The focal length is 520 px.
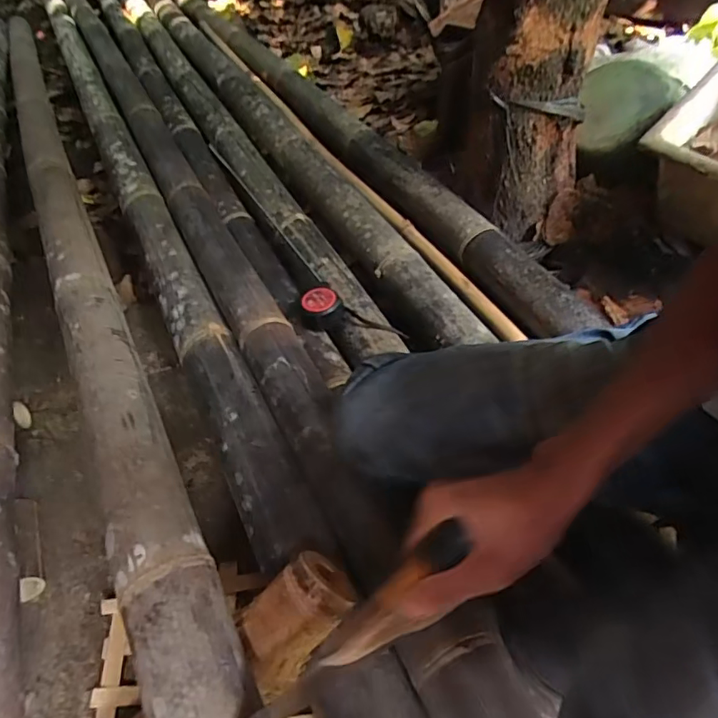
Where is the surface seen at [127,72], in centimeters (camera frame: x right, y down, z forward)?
(-69.7, -86.2, 152.2)

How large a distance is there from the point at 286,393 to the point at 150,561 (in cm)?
27.9

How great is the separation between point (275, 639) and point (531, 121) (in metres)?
0.897

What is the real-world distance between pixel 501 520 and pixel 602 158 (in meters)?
0.937

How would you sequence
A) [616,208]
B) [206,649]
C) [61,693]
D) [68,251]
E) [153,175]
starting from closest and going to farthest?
[206,649]
[61,693]
[68,251]
[616,208]
[153,175]

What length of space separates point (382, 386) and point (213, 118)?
1193 mm

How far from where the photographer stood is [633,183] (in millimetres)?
1044

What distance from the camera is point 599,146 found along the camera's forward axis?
3.379 feet

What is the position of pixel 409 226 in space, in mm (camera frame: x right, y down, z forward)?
(107, -282, 1111)

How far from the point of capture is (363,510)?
22.93 inches

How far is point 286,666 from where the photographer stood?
0.485m

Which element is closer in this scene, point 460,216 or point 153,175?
point 460,216

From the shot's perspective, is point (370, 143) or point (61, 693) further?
point (370, 143)

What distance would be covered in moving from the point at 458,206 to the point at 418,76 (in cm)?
82.1

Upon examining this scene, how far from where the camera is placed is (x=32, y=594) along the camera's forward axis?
2.158 feet

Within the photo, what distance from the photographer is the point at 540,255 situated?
1091 mm

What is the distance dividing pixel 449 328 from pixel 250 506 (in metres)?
0.401

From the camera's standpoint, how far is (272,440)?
673 millimetres

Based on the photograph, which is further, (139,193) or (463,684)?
(139,193)

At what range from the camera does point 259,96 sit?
1.360m

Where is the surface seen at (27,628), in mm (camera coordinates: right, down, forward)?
(-421, 341, 646)

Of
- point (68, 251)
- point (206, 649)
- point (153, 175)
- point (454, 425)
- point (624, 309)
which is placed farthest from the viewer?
point (153, 175)

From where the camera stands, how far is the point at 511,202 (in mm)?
1039
